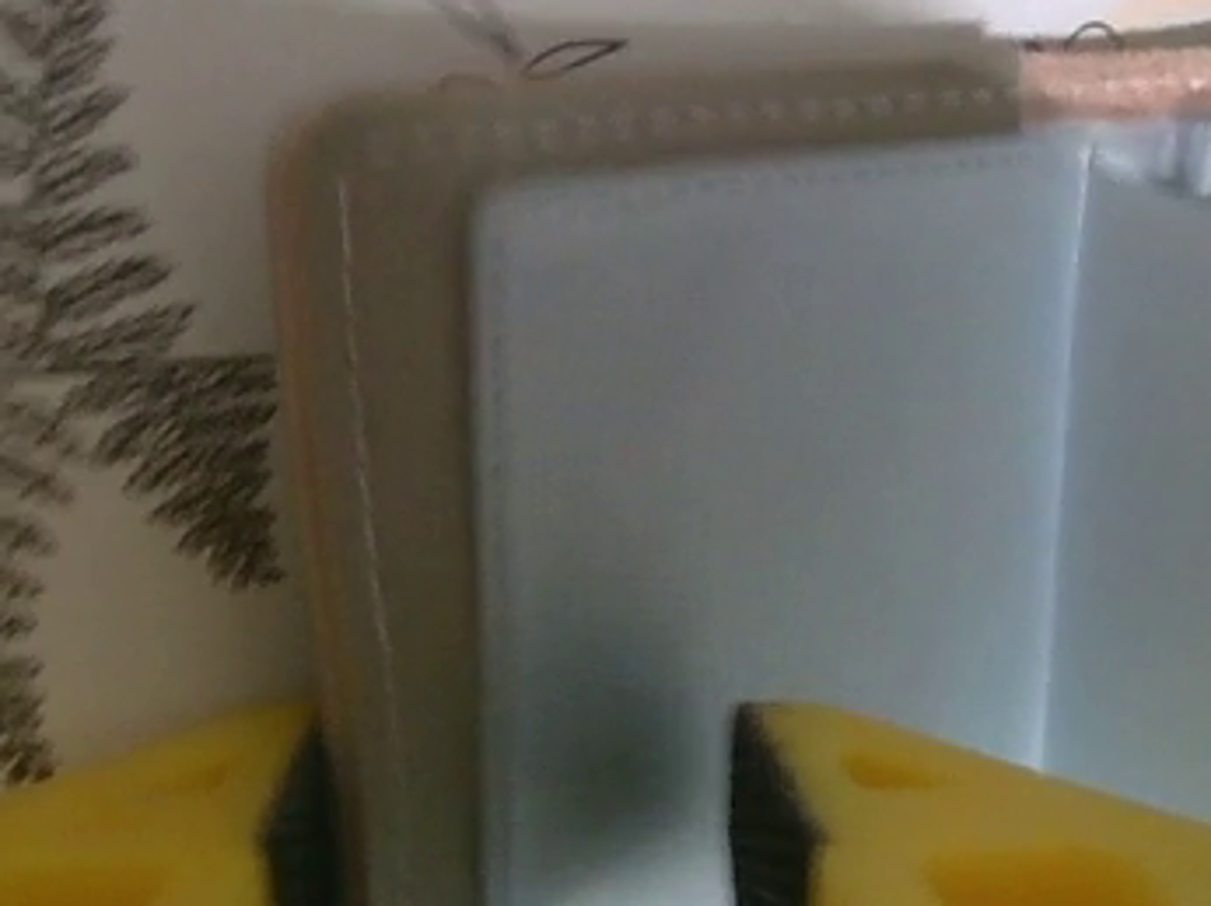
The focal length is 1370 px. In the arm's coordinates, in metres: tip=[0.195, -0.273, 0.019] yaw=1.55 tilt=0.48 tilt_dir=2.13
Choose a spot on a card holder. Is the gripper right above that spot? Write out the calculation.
Card holder: at (386, 477)
Spot straight below the gripper: (528, 745)
Gap right in the image ≈ -0.009 m
Gap up in the image ≈ 0.022 m
Image right, in the arm's axes = (cos(yaw), sin(yaw)) = (cos(1.55), sin(1.55)) = (0.021, 1.000)
Image up, in the arm's axes = (-sin(yaw), cos(yaw)) = (-1.000, 0.021)
Move = gap right × image right + gap up × image up = -0.009 × (0.021, 1.000) + 0.022 × (-1.000, 0.021) = (-0.022, -0.009) m
New position = tip + move = (0.195, -0.273) + (-0.022, -0.009) = (0.173, -0.282) m
Length of the move = √((-0.022)² + (-0.009)²) = 0.024 m
Lined up (within 0.02 m)? 0.024 ≥ 0.02, so no
